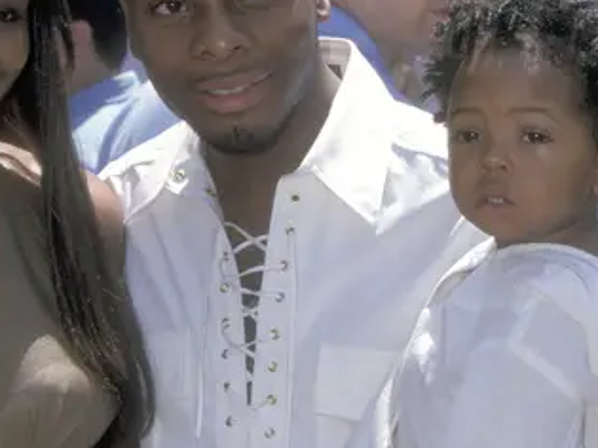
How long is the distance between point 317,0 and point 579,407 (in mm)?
894

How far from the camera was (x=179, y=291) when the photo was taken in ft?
8.03

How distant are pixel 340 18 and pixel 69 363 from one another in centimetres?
134

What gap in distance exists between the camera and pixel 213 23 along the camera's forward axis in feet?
7.64

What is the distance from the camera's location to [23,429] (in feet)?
7.88

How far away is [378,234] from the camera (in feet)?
7.74

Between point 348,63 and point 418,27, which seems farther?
point 418,27

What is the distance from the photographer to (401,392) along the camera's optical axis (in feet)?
6.95

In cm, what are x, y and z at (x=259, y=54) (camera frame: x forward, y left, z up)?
(234, 6, 25)

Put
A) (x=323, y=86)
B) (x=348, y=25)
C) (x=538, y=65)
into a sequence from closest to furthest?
1. (x=538, y=65)
2. (x=323, y=86)
3. (x=348, y=25)

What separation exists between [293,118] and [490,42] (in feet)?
1.42

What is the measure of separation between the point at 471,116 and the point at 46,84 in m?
0.76

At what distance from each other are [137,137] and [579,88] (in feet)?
7.01

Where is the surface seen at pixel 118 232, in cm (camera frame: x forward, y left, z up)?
(262, 30, -1)

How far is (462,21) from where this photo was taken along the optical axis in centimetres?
224

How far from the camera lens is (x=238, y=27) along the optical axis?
2334 mm

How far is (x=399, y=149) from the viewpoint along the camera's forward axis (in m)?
2.46

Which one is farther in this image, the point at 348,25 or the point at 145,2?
the point at 348,25

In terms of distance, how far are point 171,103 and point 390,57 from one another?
135cm

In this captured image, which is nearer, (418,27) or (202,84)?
(202,84)

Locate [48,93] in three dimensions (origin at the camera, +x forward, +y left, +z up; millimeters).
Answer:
(2564, 406, 211)

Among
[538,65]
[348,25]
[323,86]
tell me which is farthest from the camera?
[348,25]

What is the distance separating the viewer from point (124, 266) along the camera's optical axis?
101 inches
